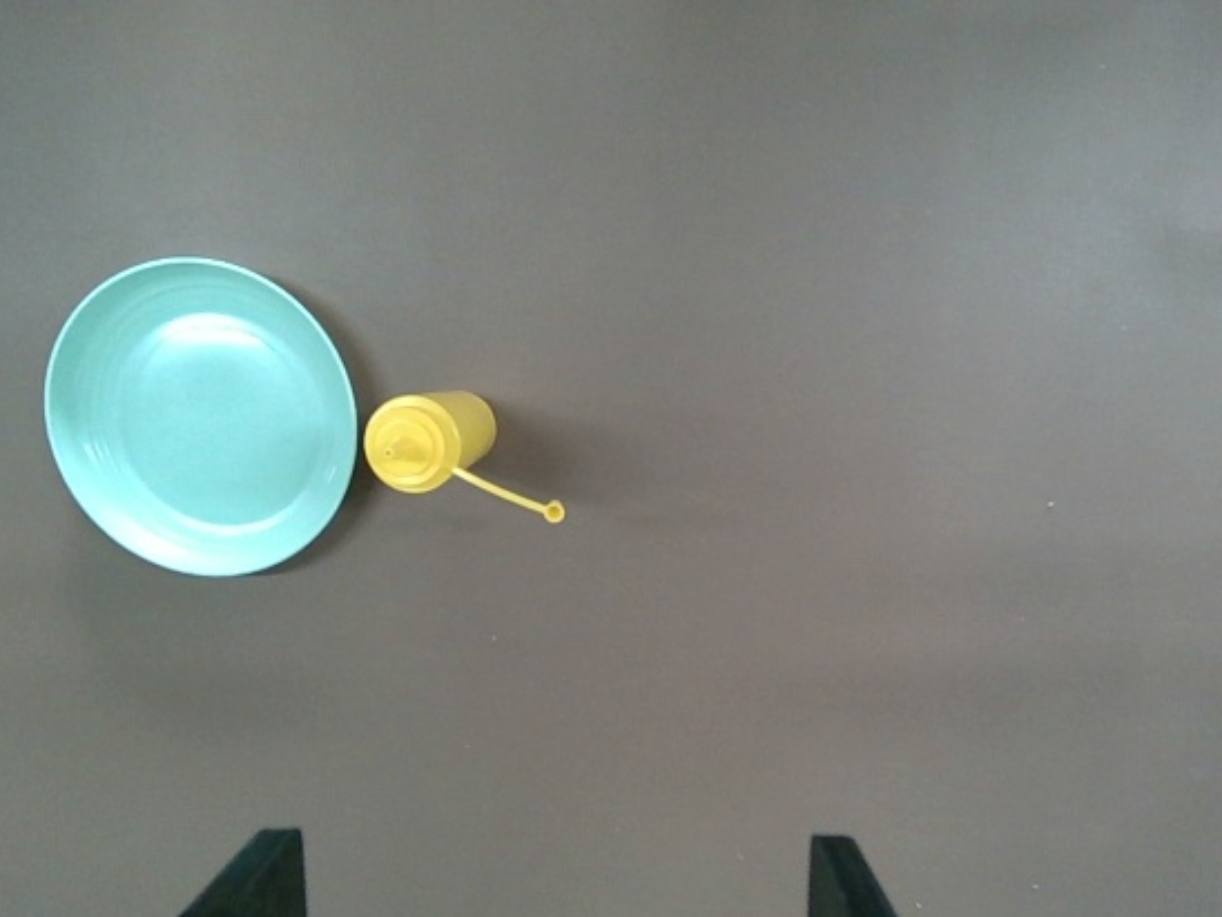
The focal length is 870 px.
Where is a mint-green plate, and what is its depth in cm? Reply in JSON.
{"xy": [201, 413], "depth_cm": 55.7}
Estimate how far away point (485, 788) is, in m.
0.612
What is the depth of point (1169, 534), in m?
0.564
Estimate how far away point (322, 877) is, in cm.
62.9
